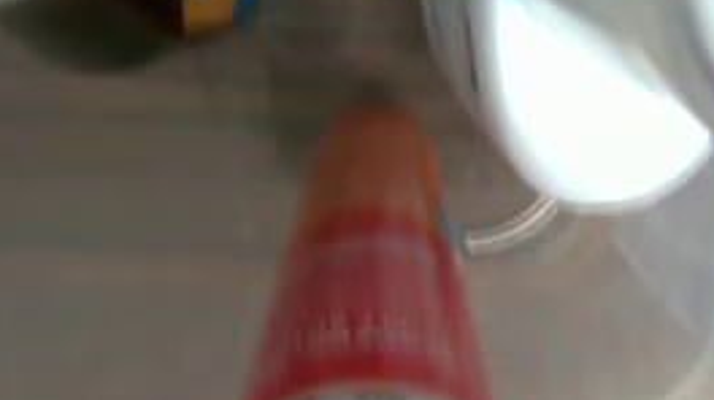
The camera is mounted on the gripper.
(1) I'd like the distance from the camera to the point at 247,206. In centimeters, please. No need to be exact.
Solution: 20
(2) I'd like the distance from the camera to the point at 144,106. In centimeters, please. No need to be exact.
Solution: 19
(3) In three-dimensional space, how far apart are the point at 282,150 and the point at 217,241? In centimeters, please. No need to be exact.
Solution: 3
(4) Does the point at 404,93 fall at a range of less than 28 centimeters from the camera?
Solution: Yes
